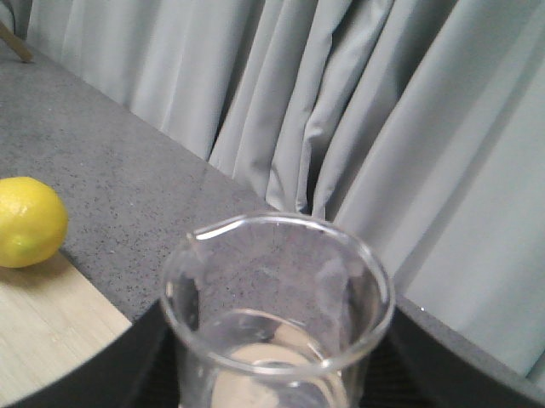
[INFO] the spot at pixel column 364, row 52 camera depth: 0.50 m
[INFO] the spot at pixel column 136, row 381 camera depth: 0.07 m
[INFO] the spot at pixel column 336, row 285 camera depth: 0.11 m
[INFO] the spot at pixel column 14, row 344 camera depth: 0.27 m
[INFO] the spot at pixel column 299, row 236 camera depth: 0.11 m
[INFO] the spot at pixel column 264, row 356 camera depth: 0.13 m
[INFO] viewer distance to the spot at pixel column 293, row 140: 0.57 m
